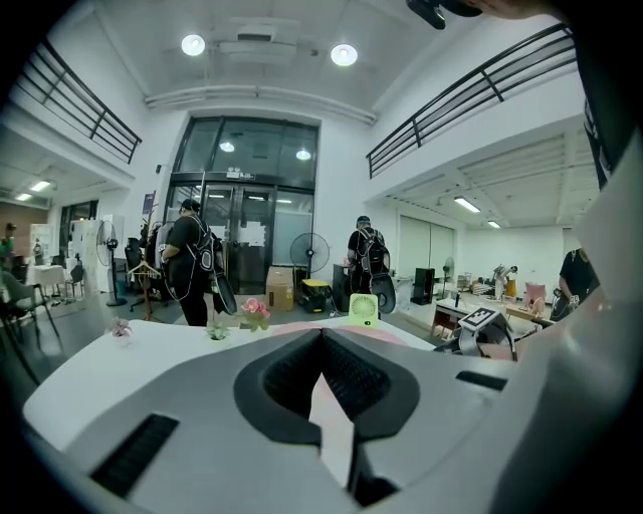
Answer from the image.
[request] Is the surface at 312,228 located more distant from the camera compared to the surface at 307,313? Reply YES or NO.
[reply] YES
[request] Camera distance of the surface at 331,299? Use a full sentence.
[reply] Relative to the camera, the surface at 331,299 sits at a depth of 3.50 metres.
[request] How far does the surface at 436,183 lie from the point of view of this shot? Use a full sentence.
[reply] The surface at 436,183 lies at roughly 2.89 metres from the camera.
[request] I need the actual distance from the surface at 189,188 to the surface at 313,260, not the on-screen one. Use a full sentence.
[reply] The Euclidean distance from the surface at 189,188 to the surface at 313,260 measures 3.82 metres.
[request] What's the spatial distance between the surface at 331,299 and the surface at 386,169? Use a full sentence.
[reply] The segment joining the surface at 331,299 and the surface at 386,169 has a length of 3.39 metres.
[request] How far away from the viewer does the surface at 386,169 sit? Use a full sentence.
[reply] The surface at 386,169 lies at roughly 3.19 metres from the camera.
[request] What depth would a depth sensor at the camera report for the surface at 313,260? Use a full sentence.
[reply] The photo places the surface at 313,260 at a depth of 3.75 metres.
